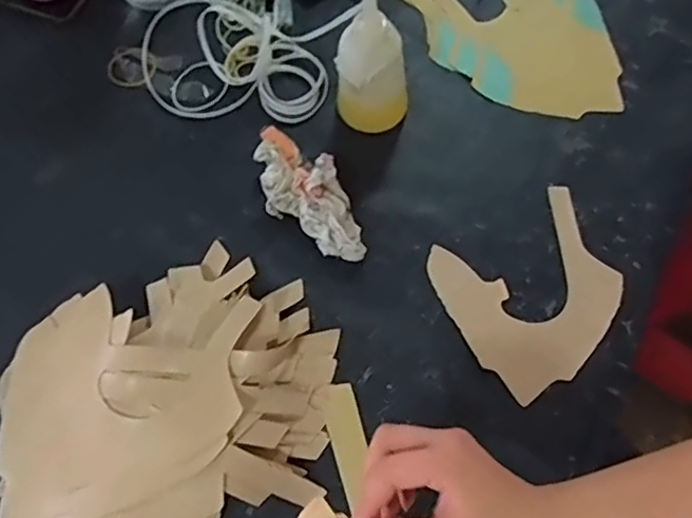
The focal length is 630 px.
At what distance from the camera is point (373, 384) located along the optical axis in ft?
1.74

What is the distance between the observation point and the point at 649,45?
630 millimetres

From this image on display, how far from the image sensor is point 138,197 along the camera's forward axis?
0.60 meters

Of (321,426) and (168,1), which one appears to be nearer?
(321,426)

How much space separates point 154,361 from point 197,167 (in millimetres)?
204

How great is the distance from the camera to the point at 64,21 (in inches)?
26.50

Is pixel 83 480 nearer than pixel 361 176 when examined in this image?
Yes

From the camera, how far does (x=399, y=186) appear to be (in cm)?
59.8

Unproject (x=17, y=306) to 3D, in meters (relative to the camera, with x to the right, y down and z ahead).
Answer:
(-0.286, 0.043, 0.576)

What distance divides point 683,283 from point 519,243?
0.45 meters

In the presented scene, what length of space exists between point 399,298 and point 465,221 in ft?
0.32

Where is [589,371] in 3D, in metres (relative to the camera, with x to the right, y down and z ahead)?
(0.207, 0.096, 0.520)

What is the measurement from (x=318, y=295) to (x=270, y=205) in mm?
92

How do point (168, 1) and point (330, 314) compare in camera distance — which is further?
point (168, 1)

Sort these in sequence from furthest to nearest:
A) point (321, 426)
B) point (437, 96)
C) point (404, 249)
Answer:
point (437, 96) > point (404, 249) > point (321, 426)

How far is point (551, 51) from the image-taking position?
2.049 ft

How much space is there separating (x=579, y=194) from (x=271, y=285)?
0.970 ft

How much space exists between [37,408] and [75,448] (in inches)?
1.81

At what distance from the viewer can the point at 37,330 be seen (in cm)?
52.0

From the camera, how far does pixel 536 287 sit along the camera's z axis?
1.806 ft

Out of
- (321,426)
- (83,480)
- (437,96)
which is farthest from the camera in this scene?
(437,96)

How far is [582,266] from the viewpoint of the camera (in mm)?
554

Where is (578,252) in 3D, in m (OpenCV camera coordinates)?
(0.211, -0.005, 0.560)
